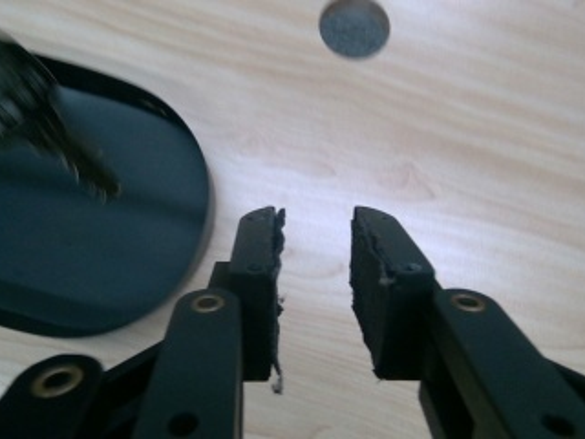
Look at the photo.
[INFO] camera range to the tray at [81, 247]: 24 cm.
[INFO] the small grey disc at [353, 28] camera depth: 28 cm.
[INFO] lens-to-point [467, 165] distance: 27 cm.
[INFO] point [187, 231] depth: 25 cm.
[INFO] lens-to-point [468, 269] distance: 26 cm.
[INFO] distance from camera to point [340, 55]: 27 cm.
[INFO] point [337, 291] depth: 25 cm.
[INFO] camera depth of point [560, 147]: 27 cm.
